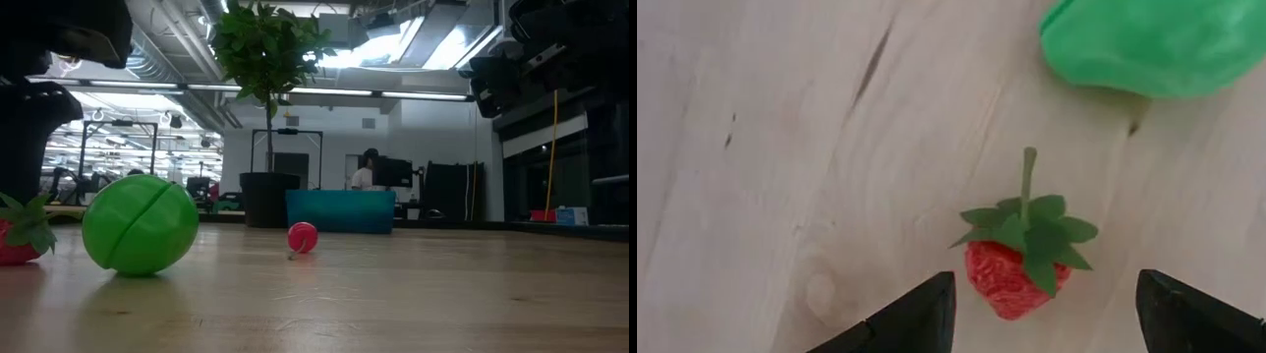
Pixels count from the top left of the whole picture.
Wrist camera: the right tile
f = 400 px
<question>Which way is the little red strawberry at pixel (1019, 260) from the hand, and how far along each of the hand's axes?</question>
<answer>0.5 centimeters left, then 0.7 centimeters up, then 0.2 centimeters forward.</answer>
